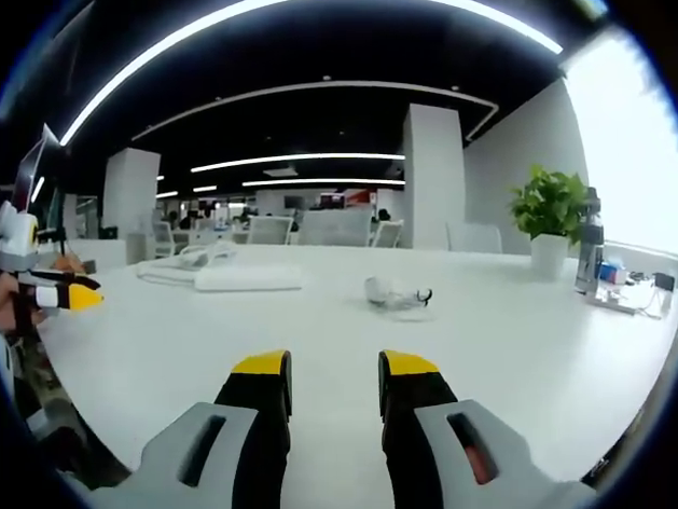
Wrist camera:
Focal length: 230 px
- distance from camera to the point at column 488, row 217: 104 inches
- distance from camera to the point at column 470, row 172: 124 inches
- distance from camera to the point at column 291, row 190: 181 inches
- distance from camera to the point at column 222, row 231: 105 inches
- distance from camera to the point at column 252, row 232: 77 inches
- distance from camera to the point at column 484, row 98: 78 inches
